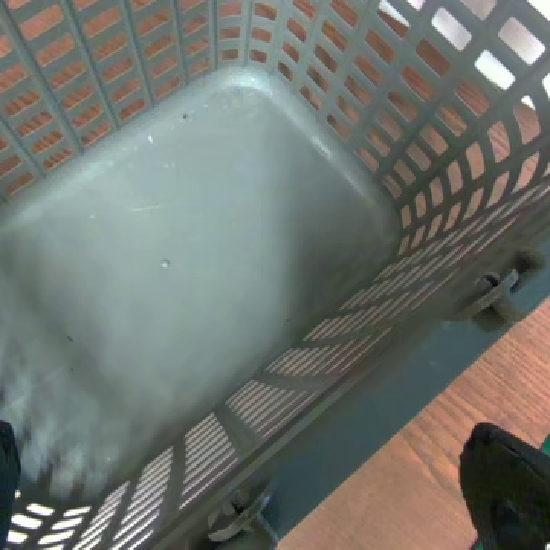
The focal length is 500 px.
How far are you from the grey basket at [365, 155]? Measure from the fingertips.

35.9 cm.

